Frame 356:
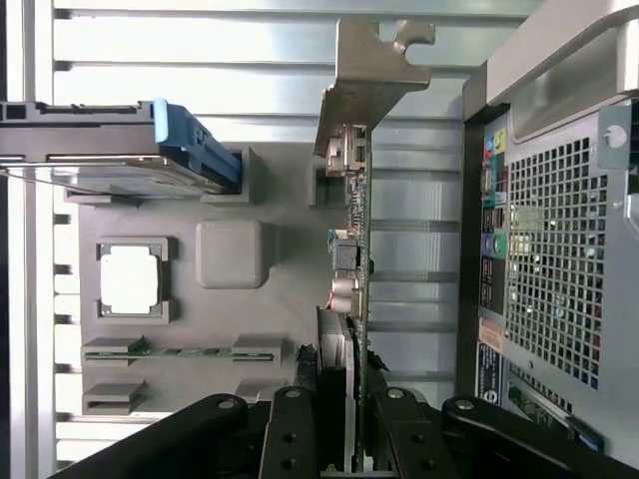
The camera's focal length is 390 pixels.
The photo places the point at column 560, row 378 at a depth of 190 millimeters.
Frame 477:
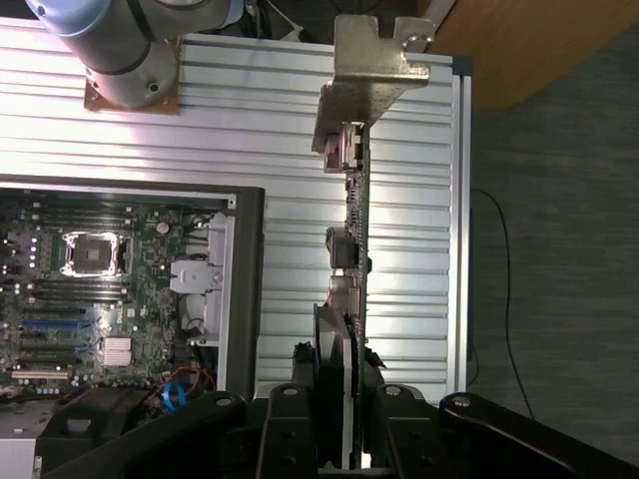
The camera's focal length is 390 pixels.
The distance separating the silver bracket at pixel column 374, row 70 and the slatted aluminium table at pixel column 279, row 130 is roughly 649 millimeters.
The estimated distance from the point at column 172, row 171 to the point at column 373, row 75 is 666 millimeters.
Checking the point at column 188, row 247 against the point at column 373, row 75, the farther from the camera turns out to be the point at column 188, row 247.
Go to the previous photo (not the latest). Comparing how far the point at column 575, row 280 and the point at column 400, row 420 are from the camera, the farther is the point at column 575, row 280.
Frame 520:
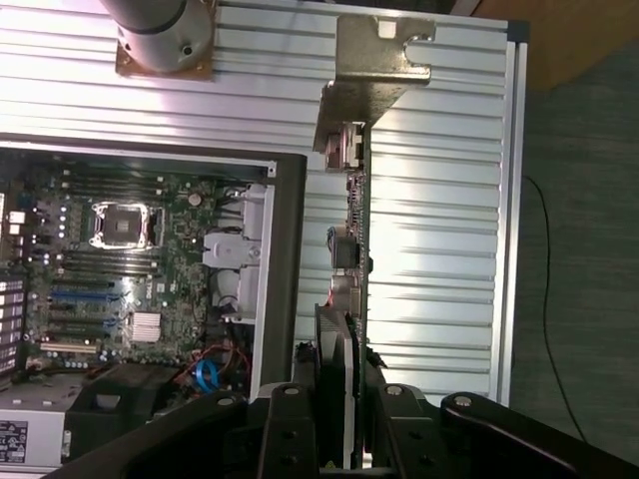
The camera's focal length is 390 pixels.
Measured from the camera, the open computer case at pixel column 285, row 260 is 492 millimeters away.
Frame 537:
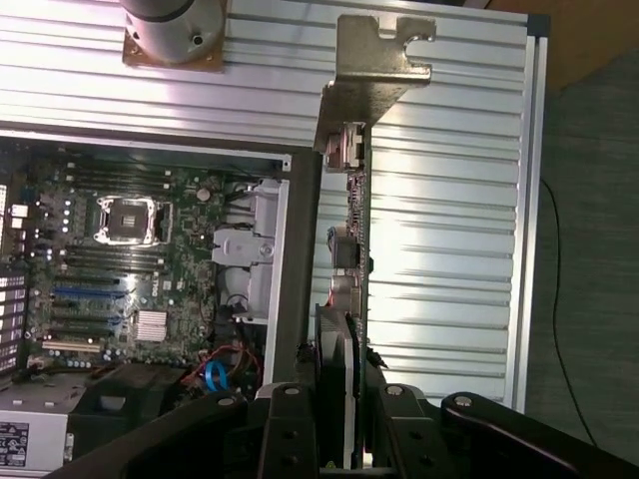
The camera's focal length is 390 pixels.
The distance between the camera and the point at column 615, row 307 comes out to 1547 millimeters.
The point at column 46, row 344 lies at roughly 591 millimeters from the camera.
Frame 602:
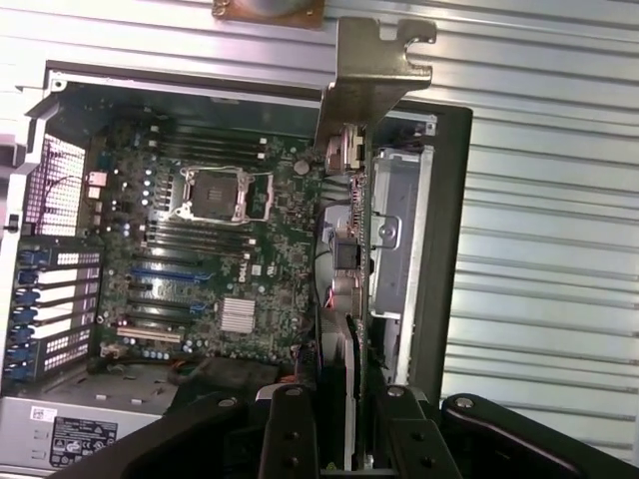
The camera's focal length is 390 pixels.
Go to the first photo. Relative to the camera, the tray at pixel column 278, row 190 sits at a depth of 300 millimeters.
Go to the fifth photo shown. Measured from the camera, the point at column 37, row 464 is 390 millimeters away.
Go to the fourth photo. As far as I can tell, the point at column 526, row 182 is 664 millimeters from the camera.
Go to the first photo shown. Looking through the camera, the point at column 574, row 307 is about 181 millimeters away.
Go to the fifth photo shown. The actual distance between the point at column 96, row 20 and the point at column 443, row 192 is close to 554 millimeters.
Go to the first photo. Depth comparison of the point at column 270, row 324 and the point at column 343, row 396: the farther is the point at column 270, row 324.
